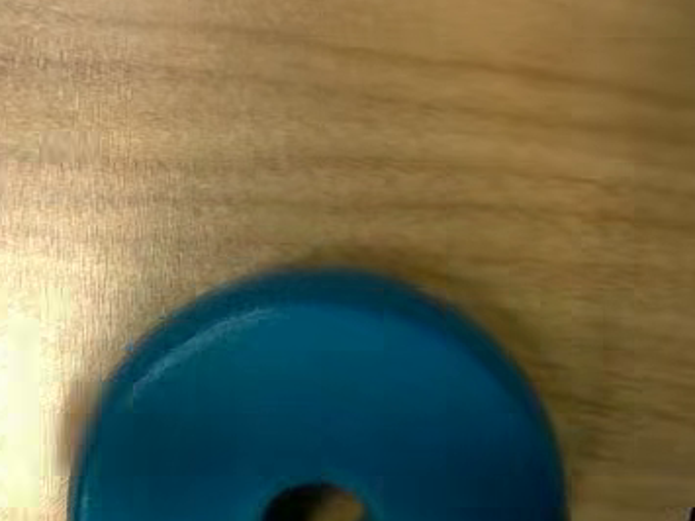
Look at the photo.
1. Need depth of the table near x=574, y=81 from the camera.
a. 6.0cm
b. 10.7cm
b
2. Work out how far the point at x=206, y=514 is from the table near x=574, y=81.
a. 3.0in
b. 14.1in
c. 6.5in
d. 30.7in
a
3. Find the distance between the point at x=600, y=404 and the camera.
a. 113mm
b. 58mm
a
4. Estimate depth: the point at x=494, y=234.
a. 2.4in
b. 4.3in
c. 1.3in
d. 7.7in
b
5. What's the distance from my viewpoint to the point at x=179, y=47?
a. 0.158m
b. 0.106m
b
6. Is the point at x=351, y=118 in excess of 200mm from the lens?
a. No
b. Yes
a
